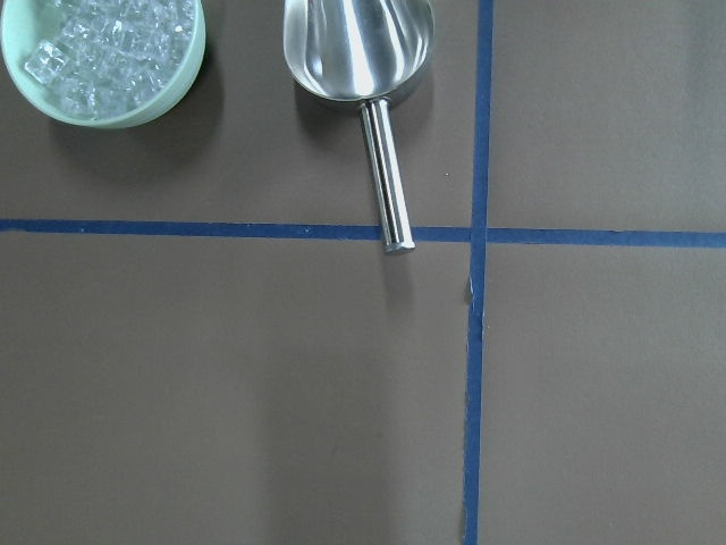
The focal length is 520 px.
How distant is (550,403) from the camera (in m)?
0.34

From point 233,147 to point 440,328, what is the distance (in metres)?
0.20

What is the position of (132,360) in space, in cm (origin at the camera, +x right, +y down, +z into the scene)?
(-16.7, 6.5, 37.8)

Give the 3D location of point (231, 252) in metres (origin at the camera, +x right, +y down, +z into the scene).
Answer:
(-0.094, -0.013, 0.373)

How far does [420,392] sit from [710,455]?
0.19m

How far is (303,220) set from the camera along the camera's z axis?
14.47 inches

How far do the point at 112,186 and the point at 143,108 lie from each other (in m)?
0.09

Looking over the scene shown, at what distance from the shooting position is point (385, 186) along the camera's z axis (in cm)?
30.9

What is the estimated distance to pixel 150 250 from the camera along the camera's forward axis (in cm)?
38.0

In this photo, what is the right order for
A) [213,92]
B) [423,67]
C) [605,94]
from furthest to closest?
[213,92] > [605,94] > [423,67]

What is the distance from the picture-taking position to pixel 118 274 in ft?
1.25

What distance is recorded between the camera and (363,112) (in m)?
0.32

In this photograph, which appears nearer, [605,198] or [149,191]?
[605,198]

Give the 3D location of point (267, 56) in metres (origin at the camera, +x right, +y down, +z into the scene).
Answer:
(-0.070, -0.153, 0.375)

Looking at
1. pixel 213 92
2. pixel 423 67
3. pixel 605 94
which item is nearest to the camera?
pixel 423 67

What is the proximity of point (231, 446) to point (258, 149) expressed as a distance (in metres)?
0.21

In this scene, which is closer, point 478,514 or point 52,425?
point 478,514

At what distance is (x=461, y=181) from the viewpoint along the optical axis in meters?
0.36

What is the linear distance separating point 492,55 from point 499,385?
0.732ft

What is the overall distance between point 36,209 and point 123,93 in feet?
0.39

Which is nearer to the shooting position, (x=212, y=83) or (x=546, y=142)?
(x=546, y=142)

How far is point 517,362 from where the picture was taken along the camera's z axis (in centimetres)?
34.7

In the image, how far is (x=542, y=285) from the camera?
0.35 m
